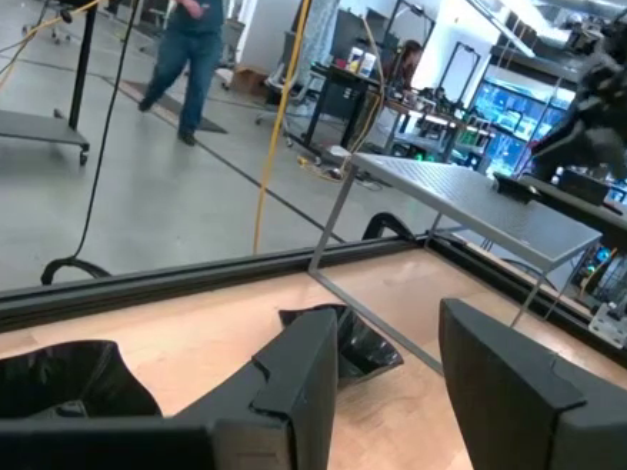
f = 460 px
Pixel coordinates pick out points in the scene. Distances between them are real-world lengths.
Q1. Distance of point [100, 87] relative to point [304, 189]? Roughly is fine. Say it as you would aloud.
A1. Six feet.

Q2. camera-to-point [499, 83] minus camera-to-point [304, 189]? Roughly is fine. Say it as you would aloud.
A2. Two feet.

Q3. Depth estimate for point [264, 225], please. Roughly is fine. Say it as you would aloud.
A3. Nine feet.

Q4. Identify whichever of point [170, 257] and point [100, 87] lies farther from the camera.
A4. Point [100, 87].

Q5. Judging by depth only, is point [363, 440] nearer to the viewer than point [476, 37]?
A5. Yes.

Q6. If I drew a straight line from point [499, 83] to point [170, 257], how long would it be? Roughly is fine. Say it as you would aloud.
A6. Eleven feet.

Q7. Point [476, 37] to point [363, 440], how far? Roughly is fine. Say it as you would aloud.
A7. Fifteen feet.

